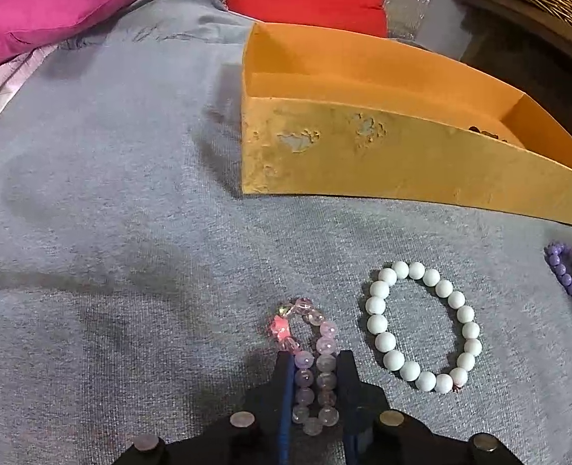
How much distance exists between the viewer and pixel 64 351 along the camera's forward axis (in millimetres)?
110

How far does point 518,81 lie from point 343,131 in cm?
103.1

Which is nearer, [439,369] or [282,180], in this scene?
[439,369]

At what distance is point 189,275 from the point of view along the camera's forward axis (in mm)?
145

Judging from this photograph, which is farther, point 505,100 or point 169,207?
point 505,100

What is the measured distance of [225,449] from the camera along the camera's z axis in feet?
0.196

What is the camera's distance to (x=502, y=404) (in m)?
0.110

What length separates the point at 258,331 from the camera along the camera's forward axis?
129mm

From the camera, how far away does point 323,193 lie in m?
0.183

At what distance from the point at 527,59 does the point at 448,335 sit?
44.70 inches

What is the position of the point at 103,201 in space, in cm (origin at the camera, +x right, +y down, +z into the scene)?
(-11.6, -2.4, 17.2)

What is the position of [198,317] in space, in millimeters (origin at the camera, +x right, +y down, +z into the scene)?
(-40, 37, 131)

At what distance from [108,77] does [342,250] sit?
13.73 inches

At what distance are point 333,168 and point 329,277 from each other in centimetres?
6.1

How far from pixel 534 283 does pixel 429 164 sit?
11.4 cm

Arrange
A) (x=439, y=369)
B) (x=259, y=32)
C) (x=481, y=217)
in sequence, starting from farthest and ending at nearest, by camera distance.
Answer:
1. (x=259, y=32)
2. (x=481, y=217)
3. (x=439, y=369)

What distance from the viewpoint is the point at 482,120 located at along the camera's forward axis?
1.066ft

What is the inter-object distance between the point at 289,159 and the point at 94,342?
5.21 inches

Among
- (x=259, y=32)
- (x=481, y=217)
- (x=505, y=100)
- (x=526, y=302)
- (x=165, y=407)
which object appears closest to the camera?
(x=165, y=407)

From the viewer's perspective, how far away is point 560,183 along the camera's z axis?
0.173 m

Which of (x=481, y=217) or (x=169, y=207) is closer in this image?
(x=169, y=207)

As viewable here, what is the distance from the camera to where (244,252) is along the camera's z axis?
0.514ft

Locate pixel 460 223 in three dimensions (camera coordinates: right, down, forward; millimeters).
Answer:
(116, -9, 185)
